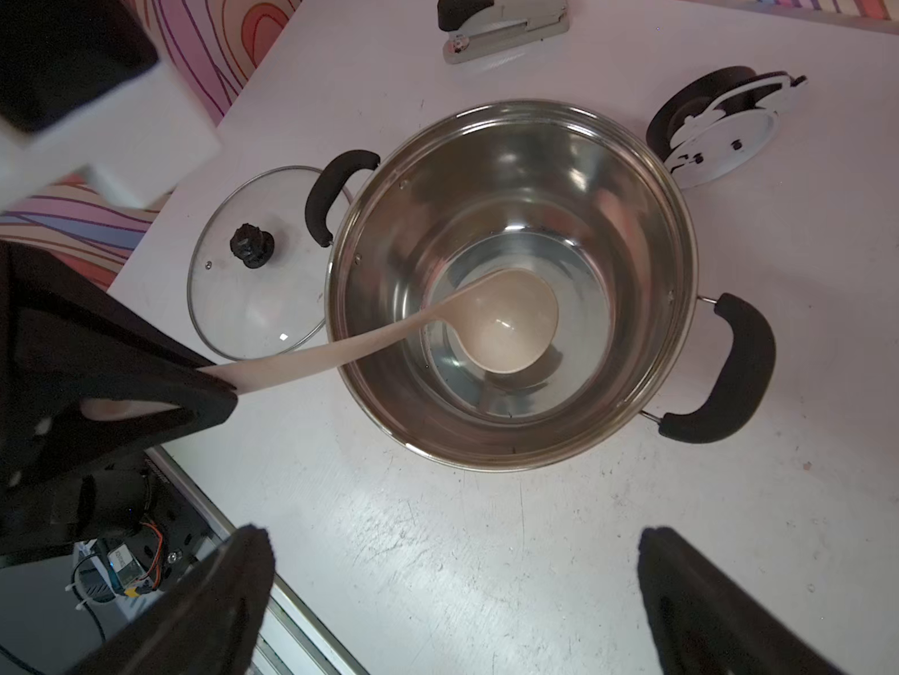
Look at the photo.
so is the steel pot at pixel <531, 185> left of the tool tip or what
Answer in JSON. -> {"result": false}
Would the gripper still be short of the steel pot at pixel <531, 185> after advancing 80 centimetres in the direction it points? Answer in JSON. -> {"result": false}
